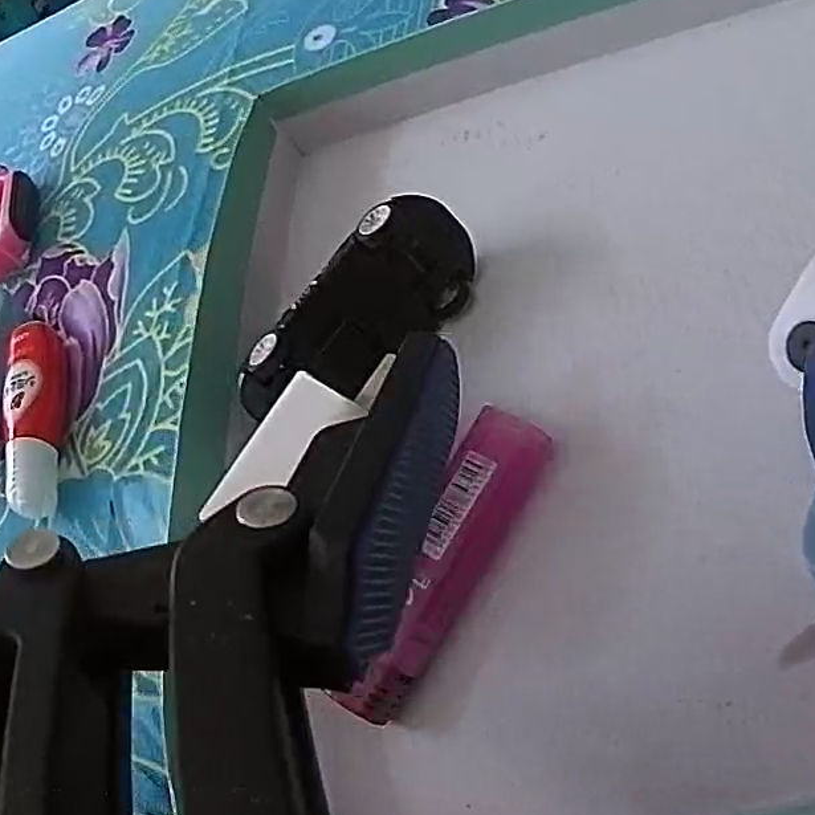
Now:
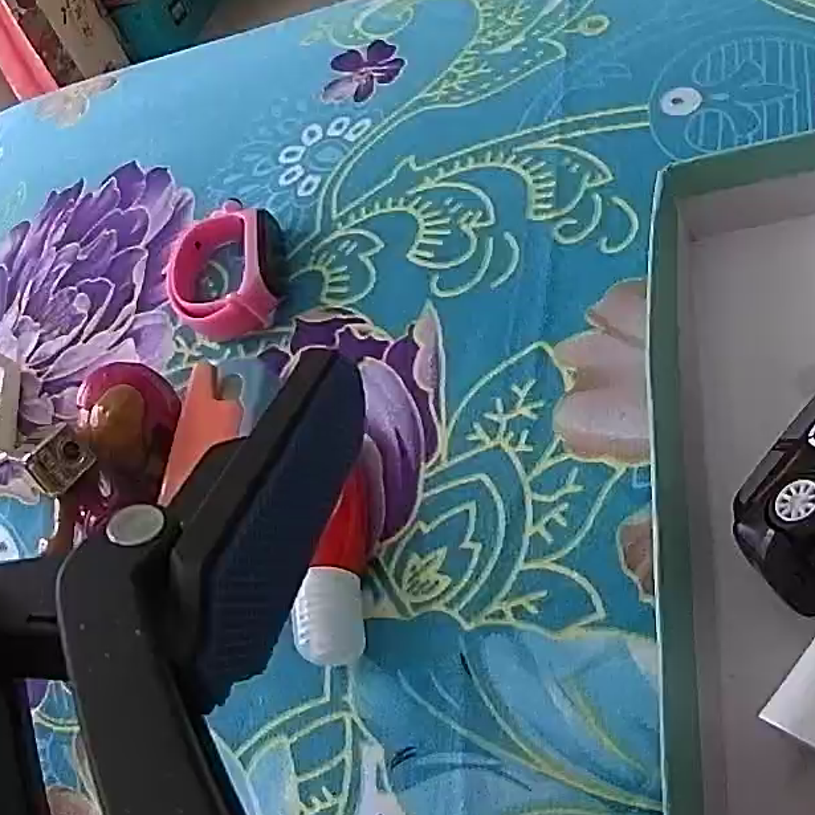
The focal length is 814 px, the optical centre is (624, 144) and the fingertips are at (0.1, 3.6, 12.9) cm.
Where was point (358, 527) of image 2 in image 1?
[57, 409]
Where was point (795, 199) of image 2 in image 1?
[381, 111]
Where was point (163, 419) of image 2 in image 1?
out of view
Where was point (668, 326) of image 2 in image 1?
[242, 228]
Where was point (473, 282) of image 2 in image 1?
[154, 209]
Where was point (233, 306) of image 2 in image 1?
out of view
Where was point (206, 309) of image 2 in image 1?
out of view
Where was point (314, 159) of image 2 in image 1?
[64, 125]
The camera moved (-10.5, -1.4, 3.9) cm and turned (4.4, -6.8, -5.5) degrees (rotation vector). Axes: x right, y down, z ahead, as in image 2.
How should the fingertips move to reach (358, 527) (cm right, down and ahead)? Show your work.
Match in image 1: (57, 409)
Lens distortion: too large to triangulate
Depth by eye ≈ 19.4 cm
Right of the camera ≈ -7.2 cm
Down from the camera ≈ 10.3 cm
From the fingertips = (right, down, depth) - fingertips = (-7.2, 10.3, 19.4) - (0.1, 3.6, 12.9) = (-7.3, 6.7, 6.5) cm
Would the fingertips close on that exact spot? no
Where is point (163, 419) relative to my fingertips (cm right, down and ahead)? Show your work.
Match in image 1: out of view, so can't triangulate
Depth by eye ≈ 22.3 cm
Right of the camera ≈ -15.0 cm
Down from the camera ≈ 8.9 cm
From the fingertips = (right, down, depth) - fingertips = (-15.0, 8.9, 22.3) - (0.1, 3.6, 12.9) = (-15.1, 5.3, 9.4) cm
Would the fingertips close on that exact spot? no
